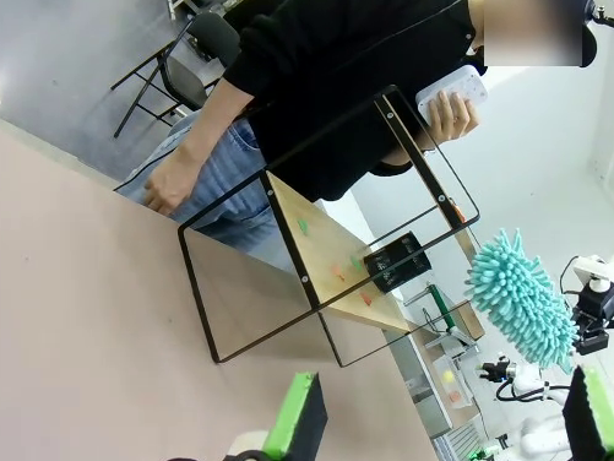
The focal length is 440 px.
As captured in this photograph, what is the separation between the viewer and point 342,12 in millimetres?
695

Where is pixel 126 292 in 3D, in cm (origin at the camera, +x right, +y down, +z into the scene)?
(-24.9, 8.2, 57.5)

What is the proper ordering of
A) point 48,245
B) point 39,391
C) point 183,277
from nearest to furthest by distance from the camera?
point 39,391, point 48,245, point 183,277

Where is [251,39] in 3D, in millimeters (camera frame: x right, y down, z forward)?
(-95, -321, 700)

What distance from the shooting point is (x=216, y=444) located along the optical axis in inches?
21.72

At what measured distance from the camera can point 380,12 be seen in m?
0.705

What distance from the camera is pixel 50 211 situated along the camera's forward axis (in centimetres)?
49.8

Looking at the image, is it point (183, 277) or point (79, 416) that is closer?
point (79, 416)

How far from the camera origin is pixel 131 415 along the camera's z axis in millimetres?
442

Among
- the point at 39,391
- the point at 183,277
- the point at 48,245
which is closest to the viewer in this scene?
the point at 39,391

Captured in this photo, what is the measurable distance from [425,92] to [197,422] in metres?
0.653

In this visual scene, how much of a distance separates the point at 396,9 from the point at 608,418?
0.761m

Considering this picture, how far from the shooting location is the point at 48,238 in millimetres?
471

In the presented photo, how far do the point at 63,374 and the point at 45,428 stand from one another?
0.069 metres

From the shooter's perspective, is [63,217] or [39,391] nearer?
[39,391]

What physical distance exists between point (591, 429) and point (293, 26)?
2.402 feet

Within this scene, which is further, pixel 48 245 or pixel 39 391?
pixel 48 245

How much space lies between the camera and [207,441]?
53.8cm

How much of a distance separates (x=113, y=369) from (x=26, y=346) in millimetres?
125

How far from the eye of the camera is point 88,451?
1.147 ft

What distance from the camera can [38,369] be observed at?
1.159 feet

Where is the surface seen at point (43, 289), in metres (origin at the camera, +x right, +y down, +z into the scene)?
(-0.287, 0.060, 0.420)

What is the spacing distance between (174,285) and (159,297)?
0.217ft
